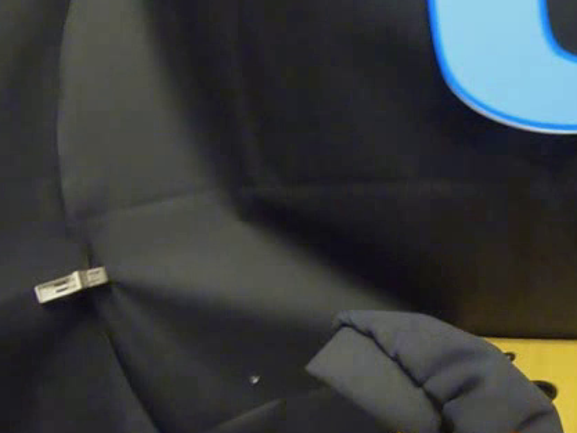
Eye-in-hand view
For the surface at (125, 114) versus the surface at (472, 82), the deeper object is the surface at (125, 114).
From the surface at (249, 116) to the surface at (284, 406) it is 44.4cm.
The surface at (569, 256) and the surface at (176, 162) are 51.8cm apart.
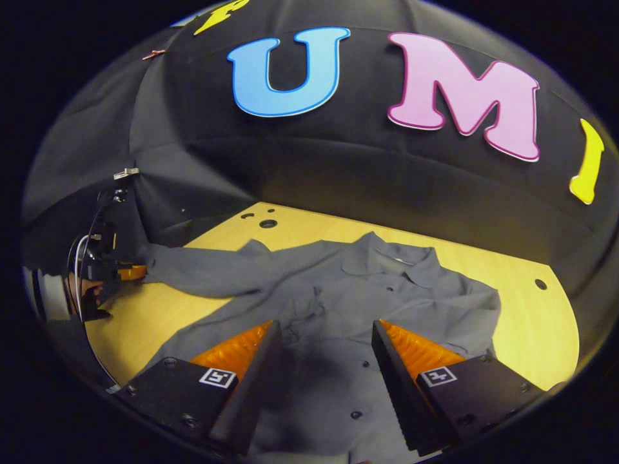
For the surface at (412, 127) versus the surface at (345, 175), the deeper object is the surface at (345, 175).
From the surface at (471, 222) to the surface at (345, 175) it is 36.8cm.
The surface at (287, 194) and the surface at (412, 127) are 41.3cm apart.
